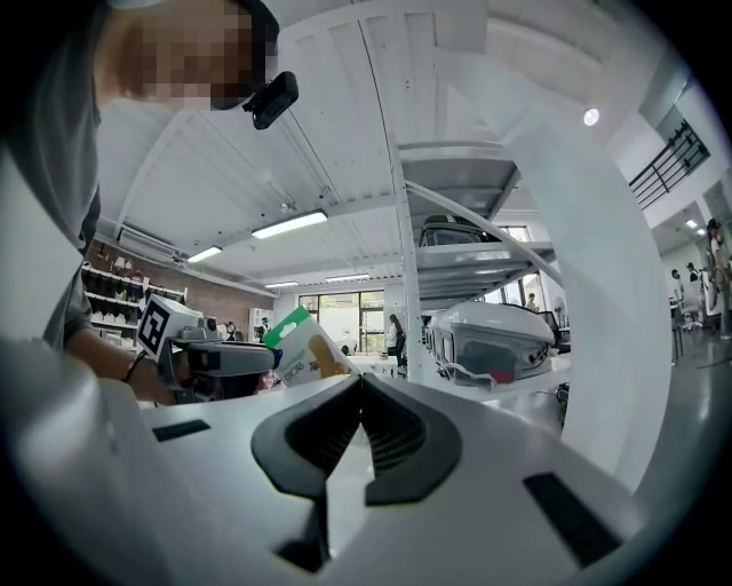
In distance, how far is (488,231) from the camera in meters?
0.45

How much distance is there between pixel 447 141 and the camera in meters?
0.53

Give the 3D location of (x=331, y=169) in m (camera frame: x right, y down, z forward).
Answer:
(-0.394, -1.387, 1.709)

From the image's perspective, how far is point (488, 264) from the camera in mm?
647

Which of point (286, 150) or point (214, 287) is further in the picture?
point (214, 287)

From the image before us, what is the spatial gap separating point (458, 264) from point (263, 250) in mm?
3779

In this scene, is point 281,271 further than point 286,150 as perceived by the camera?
Yes

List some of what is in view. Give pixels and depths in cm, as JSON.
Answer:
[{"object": "package", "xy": [300, 349], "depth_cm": 19.6}]

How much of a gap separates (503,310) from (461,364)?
0.21m

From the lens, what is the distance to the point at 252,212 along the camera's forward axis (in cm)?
222.4

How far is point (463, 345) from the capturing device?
1.476ft

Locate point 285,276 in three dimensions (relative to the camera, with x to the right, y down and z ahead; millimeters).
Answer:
(-2022, -395, 4111)

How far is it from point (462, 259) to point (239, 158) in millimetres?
2298

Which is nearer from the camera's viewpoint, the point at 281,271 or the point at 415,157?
the point at 415,157

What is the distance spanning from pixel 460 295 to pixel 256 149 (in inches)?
93.59

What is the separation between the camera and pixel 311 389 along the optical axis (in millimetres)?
81

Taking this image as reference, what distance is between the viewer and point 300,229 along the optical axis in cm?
280.0

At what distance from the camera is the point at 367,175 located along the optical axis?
1814 mm
